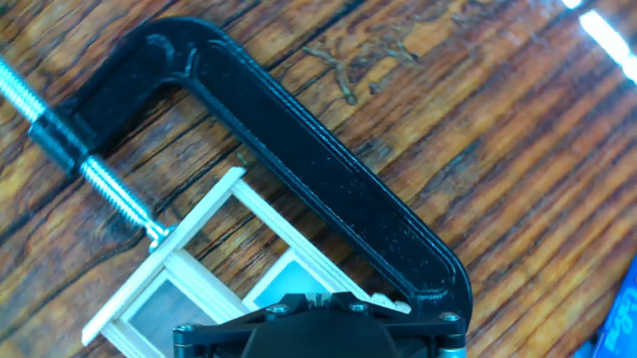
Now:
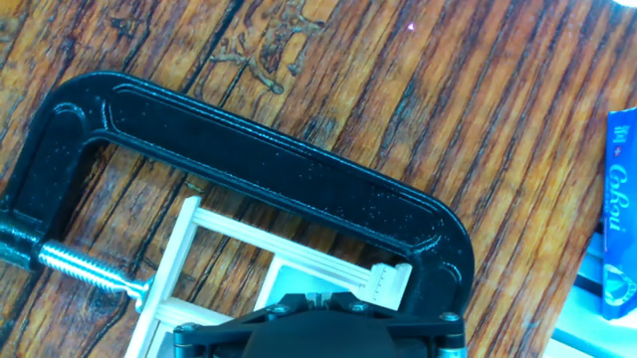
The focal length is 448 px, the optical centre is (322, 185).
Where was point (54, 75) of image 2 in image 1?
[158, 5]
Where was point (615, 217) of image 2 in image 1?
[613, 336]
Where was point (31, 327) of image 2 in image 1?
[47, 225]
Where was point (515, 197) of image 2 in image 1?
[527, 282]
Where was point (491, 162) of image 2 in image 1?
[518, 242]
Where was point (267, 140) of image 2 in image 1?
[324, 143]
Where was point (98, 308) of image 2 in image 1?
[112, 232]
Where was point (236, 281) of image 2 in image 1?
[245, 258]
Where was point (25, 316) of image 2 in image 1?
[45, 213]
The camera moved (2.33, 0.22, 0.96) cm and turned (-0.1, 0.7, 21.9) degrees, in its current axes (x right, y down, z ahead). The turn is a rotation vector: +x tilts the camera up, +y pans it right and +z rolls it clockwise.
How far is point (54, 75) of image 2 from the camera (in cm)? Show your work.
Same point in image 1: (158, 5)
Lens distortion: small
Without the rotation = (158, 5) rotated by (0.1, -0.7, -21.9) degrees = (96, 79)
Parallax in x = 96 − 54 = 42 px
Pixels from centre = 96 − 322 = -226 px
Depth = (focal length × move right − pixels from centre × move ahead) ÷ parallax = (448 × 2.33 − (-226) × 0.96) ÷ 42 = (1043.84 − (-216.96)) ÷ 42 = 1260.8 ÷ 42 = 30.0 cm
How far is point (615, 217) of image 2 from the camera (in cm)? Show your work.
Same point in image 1: (613, 336)
Lens distortion: small
Without the rotation = (613, 336) rotated by (0.1, -0.7, -21.9) degrees = (640, 217)
Parallax in x = 640 − 615 = 25 px
Pixels from centre = 640 − 322 = 318 px
Depth = (focal length × move right − pixels from centre × move ahead) ÷ parallax = (448 × 2.33 − 318 × 0.96) ÷ 25 = (1043.84 − 305.28) ÷ 25 = 738.56 ÷ 25 = 29.5 cm
